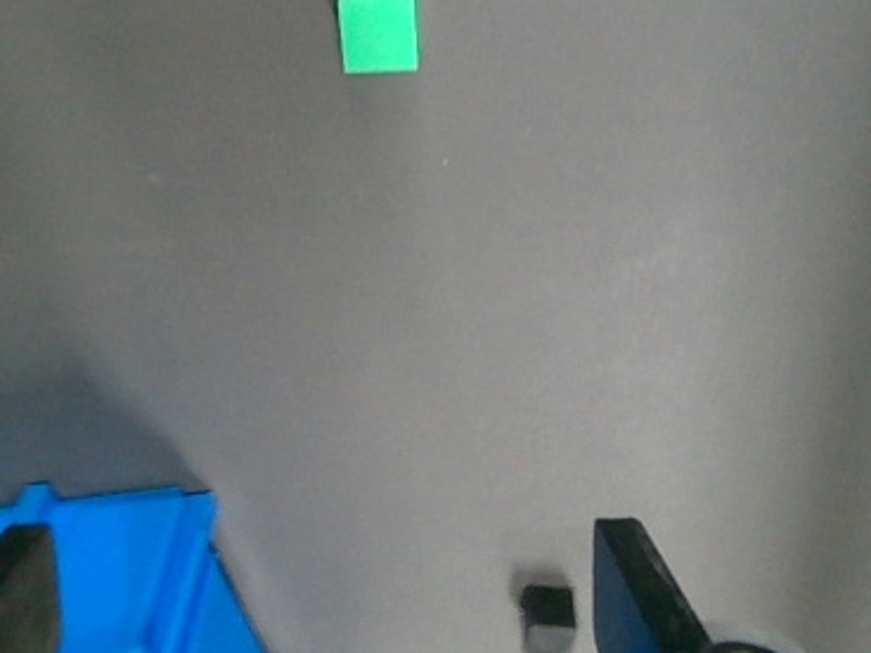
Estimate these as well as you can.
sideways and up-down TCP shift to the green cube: right: 0.5 centimetres, up: 14.4 centimetres
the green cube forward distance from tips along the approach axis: 27.2 centimetres
